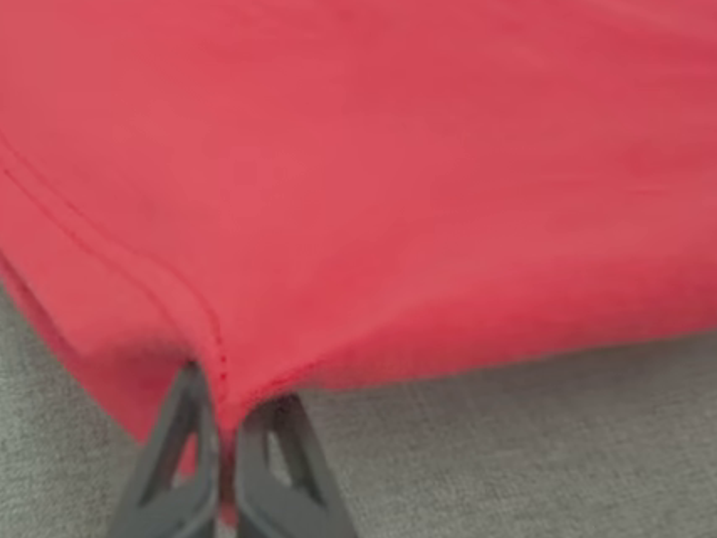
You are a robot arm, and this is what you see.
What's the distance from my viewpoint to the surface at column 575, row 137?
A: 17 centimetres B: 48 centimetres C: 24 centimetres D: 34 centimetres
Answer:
C
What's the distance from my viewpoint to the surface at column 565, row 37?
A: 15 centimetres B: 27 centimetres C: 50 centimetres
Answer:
B
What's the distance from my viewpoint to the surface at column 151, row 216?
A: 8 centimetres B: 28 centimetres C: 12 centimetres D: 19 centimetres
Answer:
D
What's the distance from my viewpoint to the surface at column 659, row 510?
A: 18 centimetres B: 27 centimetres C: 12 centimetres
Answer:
A
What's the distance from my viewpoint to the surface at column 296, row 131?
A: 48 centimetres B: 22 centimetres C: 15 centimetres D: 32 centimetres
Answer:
B
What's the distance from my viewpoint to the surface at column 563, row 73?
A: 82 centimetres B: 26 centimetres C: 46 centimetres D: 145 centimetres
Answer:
B
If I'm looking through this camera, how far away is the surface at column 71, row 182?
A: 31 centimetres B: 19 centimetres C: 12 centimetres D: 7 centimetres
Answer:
B
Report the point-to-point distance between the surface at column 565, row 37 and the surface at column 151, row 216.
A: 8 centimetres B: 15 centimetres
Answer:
B
